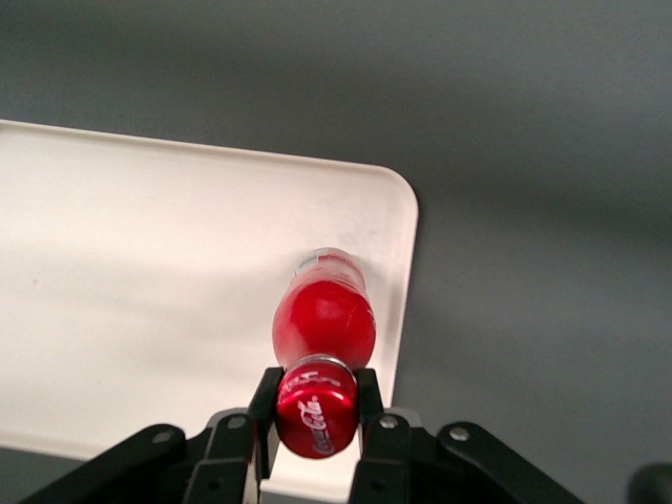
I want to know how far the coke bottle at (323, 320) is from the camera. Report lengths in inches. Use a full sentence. From where the picture was taken, the coke bottle at (323, 320) is about 6.7 inches away.
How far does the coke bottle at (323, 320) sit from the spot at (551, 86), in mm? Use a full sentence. The distance of the spot at (551, 86) from the coke bottle at (323, 320) is about 278 millimeters.
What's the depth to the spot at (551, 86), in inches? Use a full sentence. The estimated depth of the spot at (551, 86) from the camera is 12.5 inches.
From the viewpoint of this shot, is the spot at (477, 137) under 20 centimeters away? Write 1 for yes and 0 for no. 0
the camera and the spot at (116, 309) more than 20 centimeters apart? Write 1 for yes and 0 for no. 1
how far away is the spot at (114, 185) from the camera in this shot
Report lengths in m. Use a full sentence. The spot at (114, 185) lies at roughly 0.329 meters from the camera.
